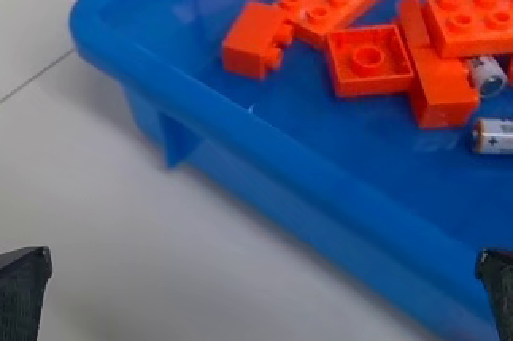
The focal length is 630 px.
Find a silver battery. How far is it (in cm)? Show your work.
Location: (488, 76)
Edge pixels: (483, 56), (492, 95)
Span in the image = √((492 − 483)² + (95 − 56)²) = 40 px
Actual span ≈ 1.6 cm
Distance = focal length × actual span / span in the image = 630 × 1.6 / 40 = 25.2 cm
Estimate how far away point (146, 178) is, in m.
0.248
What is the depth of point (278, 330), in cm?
21.2
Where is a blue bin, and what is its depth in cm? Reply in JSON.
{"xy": [259, 148], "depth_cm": 17.9}
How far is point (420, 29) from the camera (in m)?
0.254
